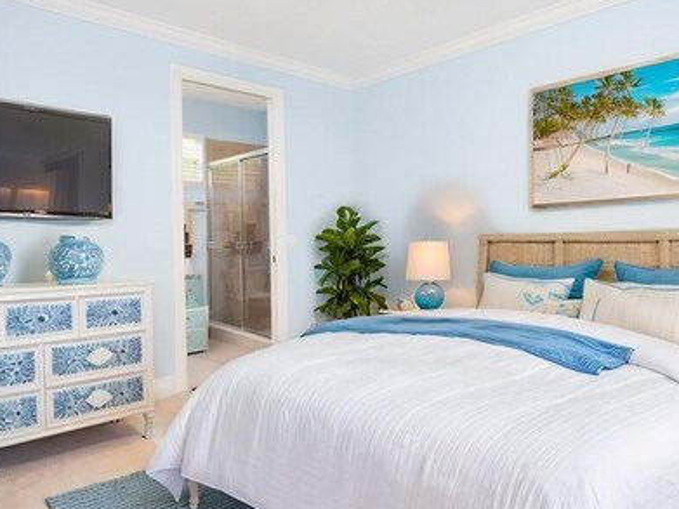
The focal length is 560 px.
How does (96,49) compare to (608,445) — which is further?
(96,49)

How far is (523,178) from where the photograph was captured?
3770 mm

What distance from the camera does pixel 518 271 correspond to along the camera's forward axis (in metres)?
3.48

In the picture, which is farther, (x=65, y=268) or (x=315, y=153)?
(x=315, y=153)

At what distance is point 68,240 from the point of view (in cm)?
331

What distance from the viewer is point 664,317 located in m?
2.46

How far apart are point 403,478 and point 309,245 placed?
3.48 meters

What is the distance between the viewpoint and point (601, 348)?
2.05m

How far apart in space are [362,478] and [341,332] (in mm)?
1157

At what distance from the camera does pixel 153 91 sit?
156 inches

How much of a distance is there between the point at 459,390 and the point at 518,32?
2901mm

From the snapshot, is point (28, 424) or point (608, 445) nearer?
point (608, 445)

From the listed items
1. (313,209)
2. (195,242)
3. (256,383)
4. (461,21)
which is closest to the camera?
(256,383)

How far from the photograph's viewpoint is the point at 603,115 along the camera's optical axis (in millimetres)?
3250

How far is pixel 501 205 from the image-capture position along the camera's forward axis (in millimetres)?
3938

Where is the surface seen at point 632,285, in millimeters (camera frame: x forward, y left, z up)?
(2715, -1506, -162)

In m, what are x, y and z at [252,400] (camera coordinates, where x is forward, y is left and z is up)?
(2.11, 0.30, -0.52)

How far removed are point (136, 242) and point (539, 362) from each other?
2.85 meters

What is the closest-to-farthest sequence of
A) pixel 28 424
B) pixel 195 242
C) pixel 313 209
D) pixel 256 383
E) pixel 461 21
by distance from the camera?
pixel 256 383, pixel 28 424, pixel 461 21, pixel 313 209, pixel 195 242

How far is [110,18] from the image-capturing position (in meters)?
3.73

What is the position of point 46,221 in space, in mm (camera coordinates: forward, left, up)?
(3561, 1734, 210)

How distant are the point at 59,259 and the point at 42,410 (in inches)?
31.0

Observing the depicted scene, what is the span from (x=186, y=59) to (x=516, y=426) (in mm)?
3622
